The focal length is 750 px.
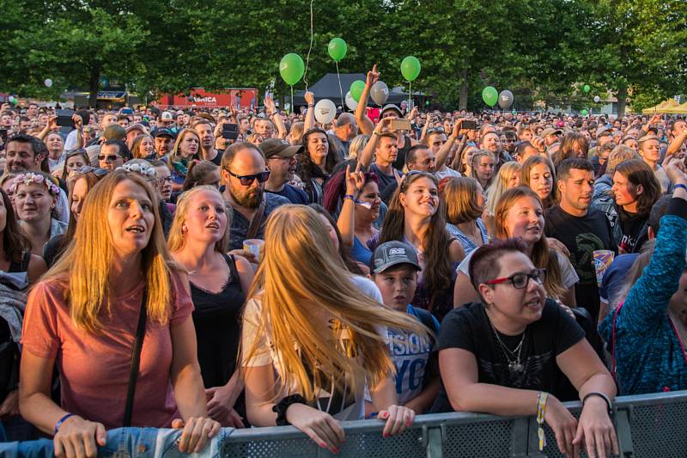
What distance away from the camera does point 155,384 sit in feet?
9.07

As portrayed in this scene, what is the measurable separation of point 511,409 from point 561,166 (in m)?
3.33

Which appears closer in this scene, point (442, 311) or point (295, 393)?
point (295, 393)

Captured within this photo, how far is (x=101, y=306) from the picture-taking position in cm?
268

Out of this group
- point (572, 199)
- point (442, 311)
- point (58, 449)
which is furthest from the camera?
point (572, 199)

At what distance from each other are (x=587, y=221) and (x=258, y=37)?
33448 millimetres

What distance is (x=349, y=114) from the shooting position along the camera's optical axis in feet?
32.4

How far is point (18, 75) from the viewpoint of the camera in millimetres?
36281

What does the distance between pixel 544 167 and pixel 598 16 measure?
39631 mm

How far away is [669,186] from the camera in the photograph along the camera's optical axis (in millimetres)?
7234

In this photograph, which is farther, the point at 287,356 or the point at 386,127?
the point at 386,127

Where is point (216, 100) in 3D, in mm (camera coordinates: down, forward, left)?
(-6820, 39688, 6707)

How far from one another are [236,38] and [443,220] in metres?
33.7

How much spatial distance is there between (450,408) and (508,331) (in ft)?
1.30

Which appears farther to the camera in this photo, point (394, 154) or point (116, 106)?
point (116, 106)

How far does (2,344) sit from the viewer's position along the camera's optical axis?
2.97 m

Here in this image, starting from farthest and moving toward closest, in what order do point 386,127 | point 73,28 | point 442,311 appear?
point 73,28
point 386,127
point 442,311

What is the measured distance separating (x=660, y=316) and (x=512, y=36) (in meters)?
38.7

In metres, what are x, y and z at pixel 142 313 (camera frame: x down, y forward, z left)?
(0.31, 2.73, 0.73)

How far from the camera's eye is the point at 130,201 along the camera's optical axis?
2.80m

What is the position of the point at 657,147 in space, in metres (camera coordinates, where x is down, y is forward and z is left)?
(-0.93, 8.57, -3.59)

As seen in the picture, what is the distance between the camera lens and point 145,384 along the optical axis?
273 centimetres

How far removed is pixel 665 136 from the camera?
17.5 metres
